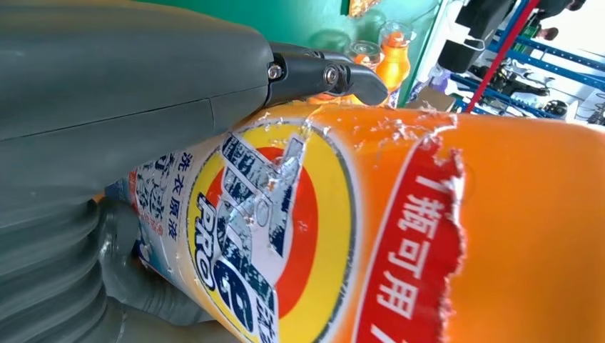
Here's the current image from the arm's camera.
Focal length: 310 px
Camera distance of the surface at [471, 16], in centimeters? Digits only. 83.7
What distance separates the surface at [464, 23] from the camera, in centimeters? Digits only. 83.5
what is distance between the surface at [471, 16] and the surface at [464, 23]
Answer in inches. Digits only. 1.2
